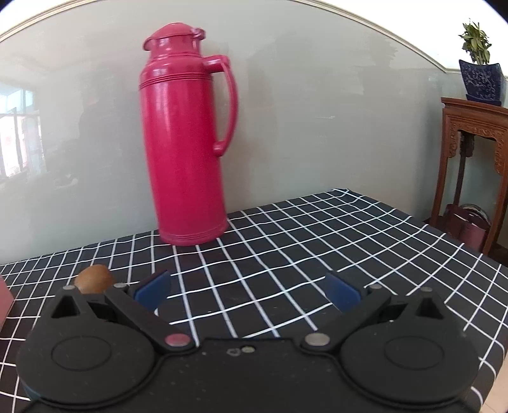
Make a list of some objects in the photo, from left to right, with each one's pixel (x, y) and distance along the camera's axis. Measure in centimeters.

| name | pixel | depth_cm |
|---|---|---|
| brown round object | [95, 278] | 24.2 |
| pink thermos flask | [183, 151] | 34.9 |

